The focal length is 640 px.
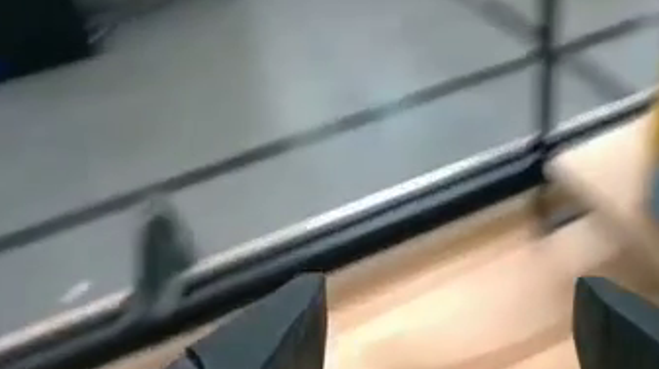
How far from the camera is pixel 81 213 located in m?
1.870

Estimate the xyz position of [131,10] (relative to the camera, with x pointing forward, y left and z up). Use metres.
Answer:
(2.810, 0.826, 0.737)

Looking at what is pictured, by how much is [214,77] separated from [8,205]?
78.5cm

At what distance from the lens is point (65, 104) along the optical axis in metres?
2.362

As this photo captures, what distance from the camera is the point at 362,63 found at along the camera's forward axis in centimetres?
223.9

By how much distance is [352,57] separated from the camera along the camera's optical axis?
228.4 centimetres

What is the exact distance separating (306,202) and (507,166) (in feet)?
4.578

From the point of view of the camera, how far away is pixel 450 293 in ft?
1.034

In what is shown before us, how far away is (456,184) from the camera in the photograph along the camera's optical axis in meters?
0.353

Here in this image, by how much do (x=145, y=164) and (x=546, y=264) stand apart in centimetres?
180.5

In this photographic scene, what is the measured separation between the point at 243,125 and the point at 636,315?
201.4 cm

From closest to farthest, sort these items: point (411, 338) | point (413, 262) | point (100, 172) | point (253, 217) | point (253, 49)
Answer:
point (411, 338) < point (413, 262) < point (253, 217) < point (100, 172) < point (253, 49)

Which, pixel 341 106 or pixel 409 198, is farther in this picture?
pixel 341 106

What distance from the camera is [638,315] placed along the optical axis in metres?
0.082

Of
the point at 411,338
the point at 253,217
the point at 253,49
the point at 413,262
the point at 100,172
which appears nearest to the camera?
the point at 411,338

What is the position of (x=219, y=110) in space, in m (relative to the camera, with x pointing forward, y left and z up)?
(2.156, 0.353, 0.245)

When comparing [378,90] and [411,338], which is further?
[378,90]

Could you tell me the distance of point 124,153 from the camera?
2.070m

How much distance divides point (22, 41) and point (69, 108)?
35.0 centimetres

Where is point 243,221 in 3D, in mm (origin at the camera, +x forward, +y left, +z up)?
(1723, 222, -100)

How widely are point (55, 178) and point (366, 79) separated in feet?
3.342

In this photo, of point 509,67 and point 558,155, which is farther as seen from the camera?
point 509,67

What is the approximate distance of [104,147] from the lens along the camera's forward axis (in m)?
2.107
